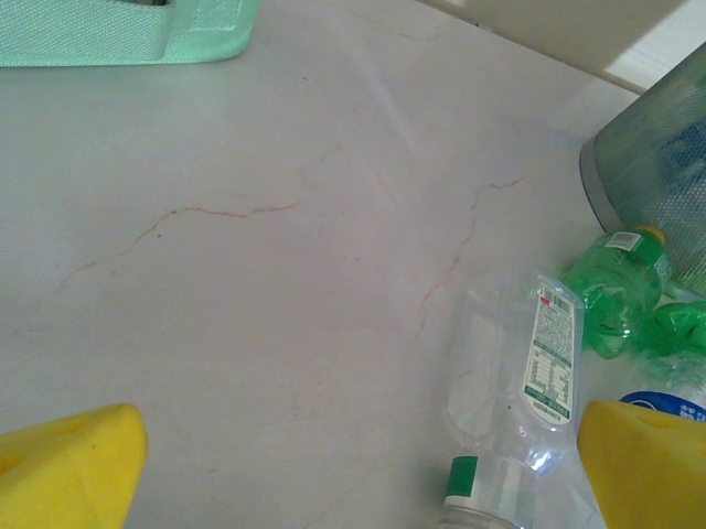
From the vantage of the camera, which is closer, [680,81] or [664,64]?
[680,81]

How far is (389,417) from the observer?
232 mm

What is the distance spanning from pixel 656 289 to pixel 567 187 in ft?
0.49

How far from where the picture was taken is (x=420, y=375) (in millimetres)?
252

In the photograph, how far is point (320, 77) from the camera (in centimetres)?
32.7

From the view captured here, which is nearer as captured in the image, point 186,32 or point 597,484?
point 597,484

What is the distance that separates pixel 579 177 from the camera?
437mm

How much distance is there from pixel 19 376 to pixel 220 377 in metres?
0.08

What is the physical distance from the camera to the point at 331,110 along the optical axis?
1.040ft

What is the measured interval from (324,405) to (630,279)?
222mm

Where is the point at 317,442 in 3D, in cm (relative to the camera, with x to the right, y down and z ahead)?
(-1.8, 8.6, 20.9)

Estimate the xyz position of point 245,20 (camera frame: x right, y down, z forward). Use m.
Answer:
(-0.068, -0.154, 0.271)

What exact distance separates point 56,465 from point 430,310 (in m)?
0.23

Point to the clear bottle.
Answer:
(520, 374)

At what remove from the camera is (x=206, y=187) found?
0.797 ft

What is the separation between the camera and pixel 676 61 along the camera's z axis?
611 millimetres

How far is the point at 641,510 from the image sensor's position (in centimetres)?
7.4

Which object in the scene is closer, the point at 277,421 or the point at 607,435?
the point at 607,435
